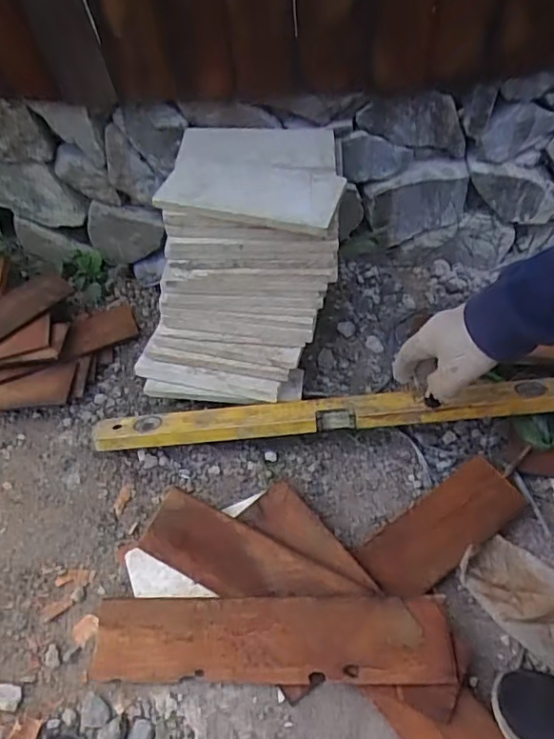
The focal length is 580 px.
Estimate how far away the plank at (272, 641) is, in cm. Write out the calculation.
Opposite edges: (96, 641), (452, 641)
Physical size ≈ 35.2 cm
Apparent size = 452 - 96 = 356 px
Distance = focal length · physical size / apparent size = 580 · 35.2 / 356 = 57.3 cm
